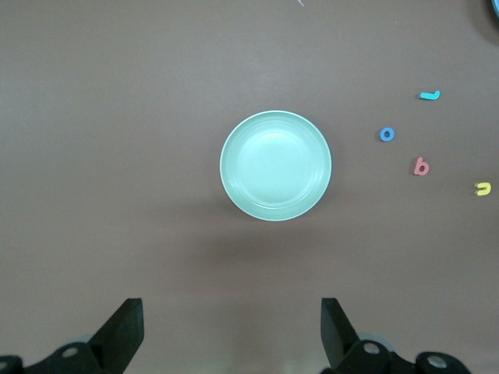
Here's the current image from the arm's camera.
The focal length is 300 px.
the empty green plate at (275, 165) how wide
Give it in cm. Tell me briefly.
Looks like 19.9 cm.

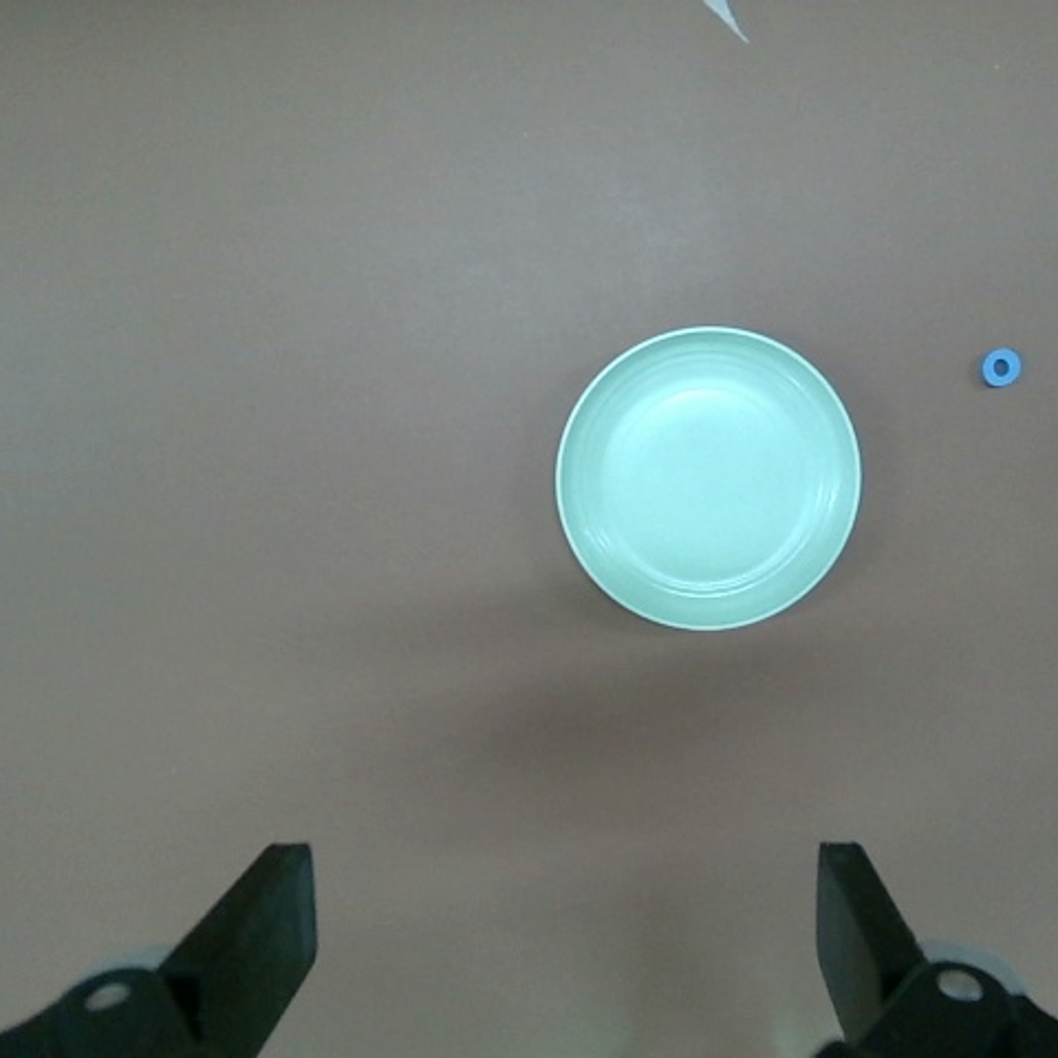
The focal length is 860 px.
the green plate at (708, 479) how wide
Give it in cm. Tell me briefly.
Looks like 19.8 cm.

